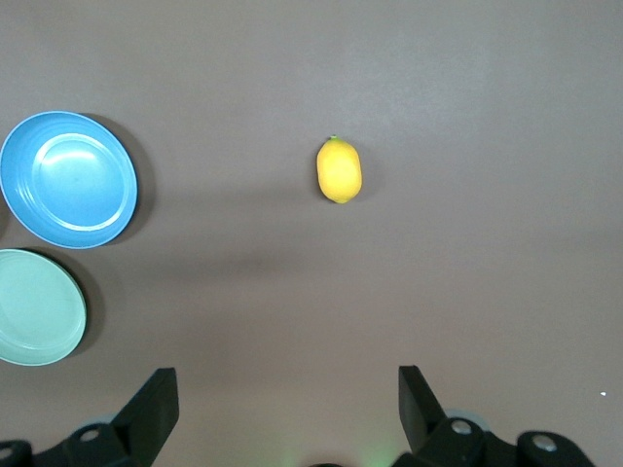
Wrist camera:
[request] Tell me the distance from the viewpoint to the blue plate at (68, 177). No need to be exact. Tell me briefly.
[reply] In camera coordinates, the blue plate at (68, 177) has a depth of 0.55 m.
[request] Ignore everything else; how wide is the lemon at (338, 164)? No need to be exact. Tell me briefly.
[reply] The physical width of the lemon at (338, 164) comes out to 0.06 m.
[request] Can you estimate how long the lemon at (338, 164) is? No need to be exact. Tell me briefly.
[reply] In the real world, the longest dimension of the lemon at (338, 164) is about 0.10 m.
